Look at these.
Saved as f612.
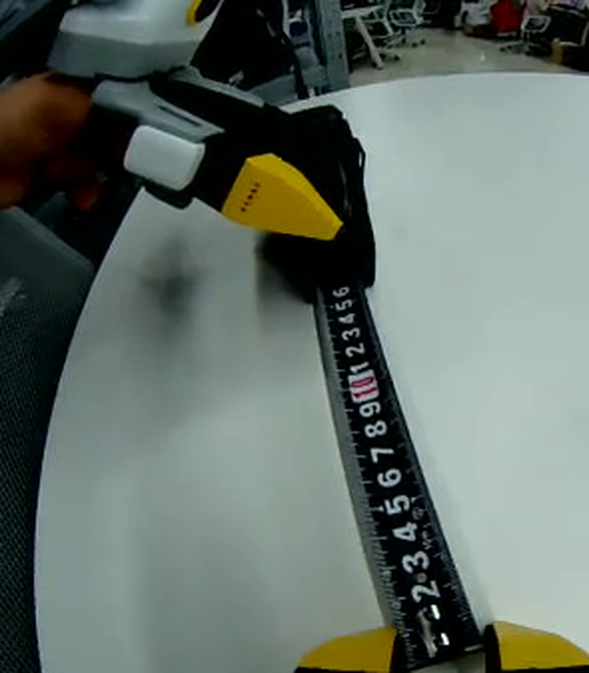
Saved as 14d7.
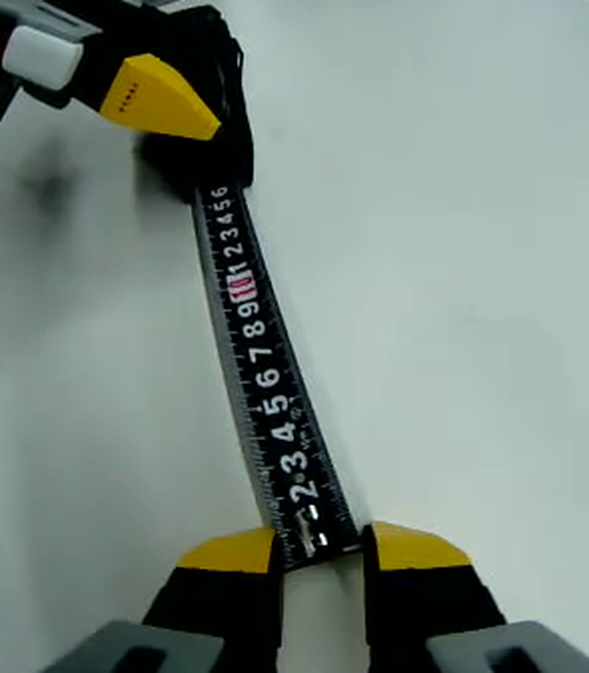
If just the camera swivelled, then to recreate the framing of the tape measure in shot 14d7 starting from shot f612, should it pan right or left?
right
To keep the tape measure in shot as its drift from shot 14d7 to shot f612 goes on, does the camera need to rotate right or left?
right
